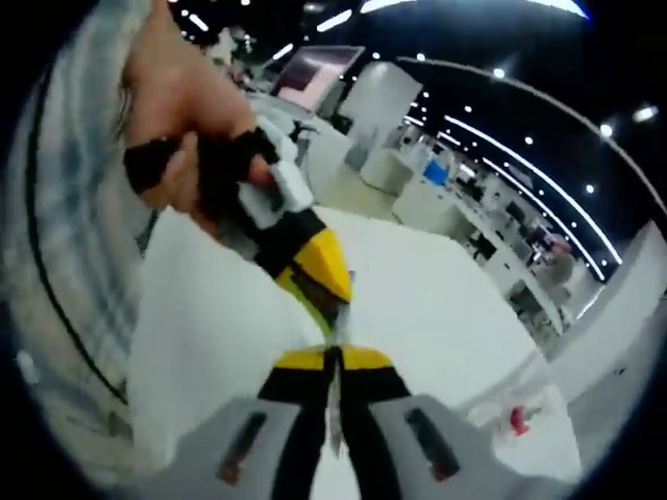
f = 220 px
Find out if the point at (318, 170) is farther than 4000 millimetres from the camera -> no
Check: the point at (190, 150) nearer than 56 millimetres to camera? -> no
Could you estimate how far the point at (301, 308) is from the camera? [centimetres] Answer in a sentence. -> Measured from the camera, the point at (301, 308) is 29.9 centimetres away.
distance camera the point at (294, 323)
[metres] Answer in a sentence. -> From the lens, the point at (294, 323) is about 0.275 metres away.
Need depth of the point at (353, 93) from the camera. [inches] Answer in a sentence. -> From the lens, the point at (353, 93) is about 154.2 inches away.
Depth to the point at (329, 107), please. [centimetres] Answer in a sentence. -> The point at (329, 107) is at a depth of 457.0 centimetres.
